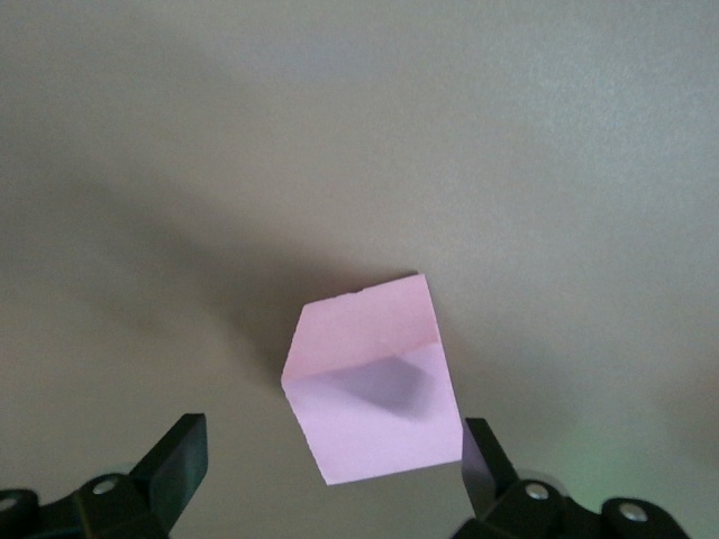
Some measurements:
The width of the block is 61 millimeters.
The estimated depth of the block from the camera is 160 millimeters.
